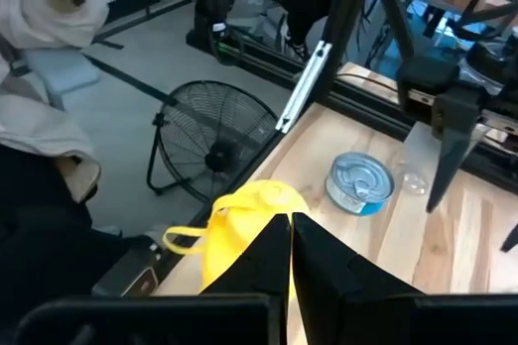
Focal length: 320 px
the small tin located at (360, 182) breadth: 0.079 m
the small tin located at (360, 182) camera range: 0.416 m
